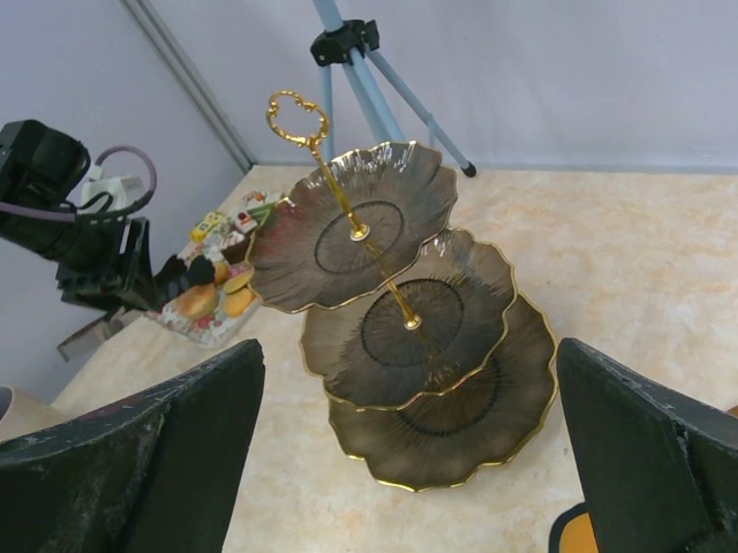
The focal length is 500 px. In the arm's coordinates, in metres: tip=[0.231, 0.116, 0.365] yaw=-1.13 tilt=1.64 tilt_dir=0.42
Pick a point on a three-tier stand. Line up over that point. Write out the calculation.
Three-tier stand: pixel (396, 346)
Where the gripper would land: below the picture
Error right in the picture ≈ -0.091 m
Error up in the picture ≈ 0.183 m
Picture right, in the arm's axes = (cos(yaw), sin(yaw)) = (cos(-1.13), sin(-1.13)) = (0.427, -0.904)
Picture up, in the arm's axes = (-sin(yaw), cos(yaw)) = (0.904, 0.427)
Move = error right * picture right + error up * picture up = -0.091 * (0.427, -0.904) + 0.183 * (0.904, 0.427) = (0.127, 0.160) m
Target = tip + move = (0.231, 0.116) + (0.127, 0.160) = (0.358, 0.276) m
Length of the move = sqrt(0.127^2 + 0.160^2) = 0.204 m
Lined up before the move (within 0.02 m)? 0.204 >= 0.02, so no
